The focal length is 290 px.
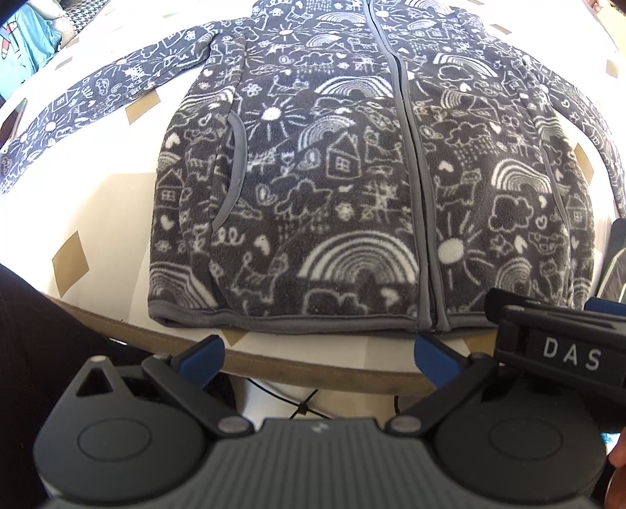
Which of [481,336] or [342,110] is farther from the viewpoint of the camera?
[342,110]

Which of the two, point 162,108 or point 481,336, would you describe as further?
point 162,108

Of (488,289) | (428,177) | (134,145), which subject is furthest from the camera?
(134,145)

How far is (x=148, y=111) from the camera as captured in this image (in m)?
0.234

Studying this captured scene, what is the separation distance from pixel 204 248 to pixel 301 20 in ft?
1.074

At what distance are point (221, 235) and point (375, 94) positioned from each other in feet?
0.579

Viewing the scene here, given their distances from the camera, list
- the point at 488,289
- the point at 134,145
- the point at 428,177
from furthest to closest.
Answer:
the point at 134,145, the point at 428,177, the point at 488,289

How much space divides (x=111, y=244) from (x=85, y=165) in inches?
4.56

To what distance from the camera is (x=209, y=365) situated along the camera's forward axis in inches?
4.41

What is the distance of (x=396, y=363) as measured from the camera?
0.532 ft

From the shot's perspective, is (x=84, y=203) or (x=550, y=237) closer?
(x=550, y=237)

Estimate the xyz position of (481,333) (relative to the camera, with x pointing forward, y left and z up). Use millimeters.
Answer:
(164, -105, -42)

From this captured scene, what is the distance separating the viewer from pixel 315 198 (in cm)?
17.4

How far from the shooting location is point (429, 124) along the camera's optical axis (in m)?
0.206

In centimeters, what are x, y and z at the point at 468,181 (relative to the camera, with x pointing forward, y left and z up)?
(17.9, -10.5, 6.2)

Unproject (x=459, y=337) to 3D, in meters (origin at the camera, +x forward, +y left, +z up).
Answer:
(0.166, -0.088, -0.043)

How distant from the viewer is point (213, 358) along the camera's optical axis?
11.6 centimetres

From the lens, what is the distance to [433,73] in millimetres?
231

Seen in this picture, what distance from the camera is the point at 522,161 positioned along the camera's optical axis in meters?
0.189

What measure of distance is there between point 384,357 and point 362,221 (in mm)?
81

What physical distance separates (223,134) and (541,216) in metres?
0.254

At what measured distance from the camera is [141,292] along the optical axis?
0.581 ft

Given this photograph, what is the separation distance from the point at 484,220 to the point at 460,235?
0.024m
